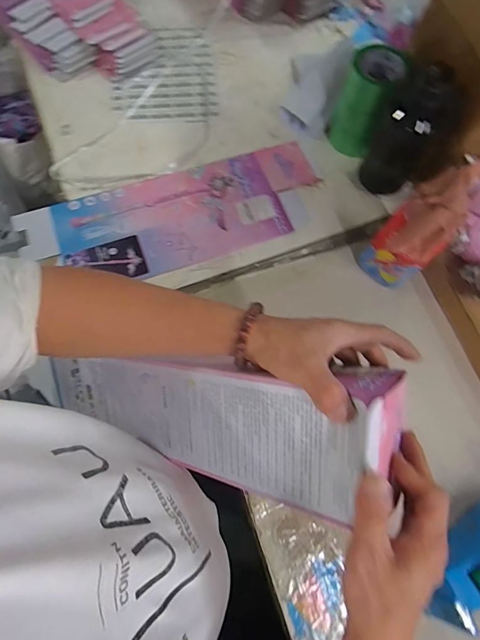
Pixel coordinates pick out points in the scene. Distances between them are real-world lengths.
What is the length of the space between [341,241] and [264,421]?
1.662ft

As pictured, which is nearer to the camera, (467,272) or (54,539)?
(54,539)

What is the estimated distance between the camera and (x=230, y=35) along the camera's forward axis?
3.042 feet

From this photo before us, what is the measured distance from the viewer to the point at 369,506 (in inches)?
10.11

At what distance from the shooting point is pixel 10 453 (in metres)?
0.222

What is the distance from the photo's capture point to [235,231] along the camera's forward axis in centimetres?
72.3

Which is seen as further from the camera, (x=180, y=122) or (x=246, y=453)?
(x=180, y=122)

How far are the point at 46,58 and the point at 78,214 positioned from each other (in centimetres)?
40.8

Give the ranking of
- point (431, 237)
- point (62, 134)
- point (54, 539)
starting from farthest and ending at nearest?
point (62, 134)
point (431, 237)
point (54, 539)

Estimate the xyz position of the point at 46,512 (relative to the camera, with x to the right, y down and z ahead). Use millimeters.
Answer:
(-110, 110, 216)

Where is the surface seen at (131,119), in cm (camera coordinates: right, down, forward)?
(-23.0, -42.3, 81.3)

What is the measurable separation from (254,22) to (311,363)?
3.241 ft

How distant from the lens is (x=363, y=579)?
0.813 feet

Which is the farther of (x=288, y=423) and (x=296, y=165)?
(x=296, y=165)

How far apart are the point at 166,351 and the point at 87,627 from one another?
0.624 feet

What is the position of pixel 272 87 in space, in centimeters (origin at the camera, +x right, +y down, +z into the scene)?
(7.5, -54.1, 89.8)

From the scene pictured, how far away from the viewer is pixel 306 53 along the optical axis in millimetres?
934

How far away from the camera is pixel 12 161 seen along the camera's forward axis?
0.955m

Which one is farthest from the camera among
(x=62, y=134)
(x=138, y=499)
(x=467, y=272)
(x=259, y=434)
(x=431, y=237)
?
(x=62, y=134)

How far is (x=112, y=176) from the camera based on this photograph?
75.1 cm

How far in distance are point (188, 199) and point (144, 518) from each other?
1.925 feet

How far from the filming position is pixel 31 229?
704 millimetres

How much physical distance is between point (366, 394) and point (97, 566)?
0.675 feet
